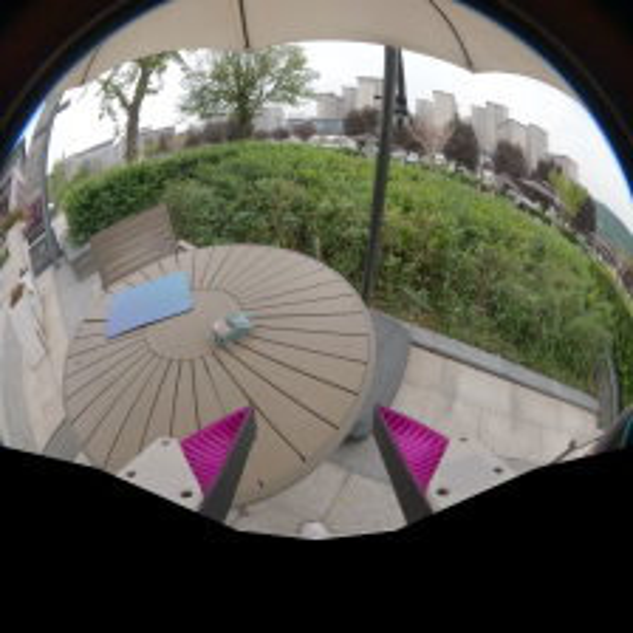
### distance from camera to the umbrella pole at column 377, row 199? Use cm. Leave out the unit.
89.5

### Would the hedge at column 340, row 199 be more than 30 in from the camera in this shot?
Yes.

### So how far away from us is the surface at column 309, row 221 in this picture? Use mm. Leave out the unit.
1881

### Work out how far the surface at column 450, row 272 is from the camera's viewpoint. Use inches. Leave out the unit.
57.4

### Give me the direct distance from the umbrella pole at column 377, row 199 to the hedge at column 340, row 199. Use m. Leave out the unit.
0.881

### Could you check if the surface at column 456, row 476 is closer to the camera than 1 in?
No.

